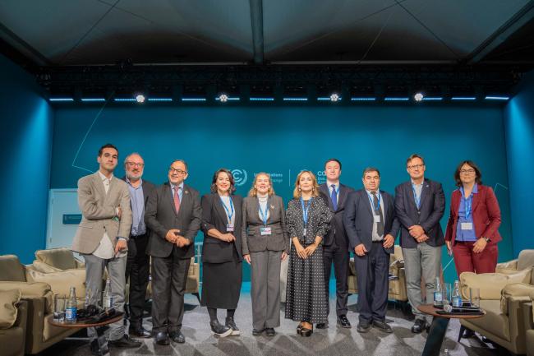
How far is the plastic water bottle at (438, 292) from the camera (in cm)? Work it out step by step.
Edge pixels: (439, 277), (438, 306)
True size ≈ 22.2 cm
Size in pixels = sqrt((439 - 438)^2 + (306 - 277)^2) = 29 px
Focal length ≈ 420 px
Depth = focal length * true size / size in pixels = 420 * 22.2 / 29 = 321.5 cm
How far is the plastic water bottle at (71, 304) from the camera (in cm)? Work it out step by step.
Edge pixels: (71, 287), (71, 322)
True size ≈ 22.9 cm
Size in pixels = 322 - 287 = 35 px
Depth = focal length * true size / size in pixels = 420 * 22.9 / 35 = 274.8 cm
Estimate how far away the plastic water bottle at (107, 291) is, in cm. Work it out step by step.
Edge pixels: (108, 278), (107, 310)
True size ≈ 22.6 cm
Size in pixels = sqrt((108 - 107)^2 + (310 - 278)^2) = 32 px
Depth = focal length * true size / size in pixels = 420 * 22.6 / 32 = 296.6 cm
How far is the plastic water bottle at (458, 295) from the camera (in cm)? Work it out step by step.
Edge pixels: (455, 280), (458, 307)
True size ≈ 19.9 cm
Size in pixels = sqrt((458 - 455)^2 + (307 - 280)^2) = 27 px
Depth = focal length * true size / size in pixels = 420 * 19.9 / 27 = 309.6 cm
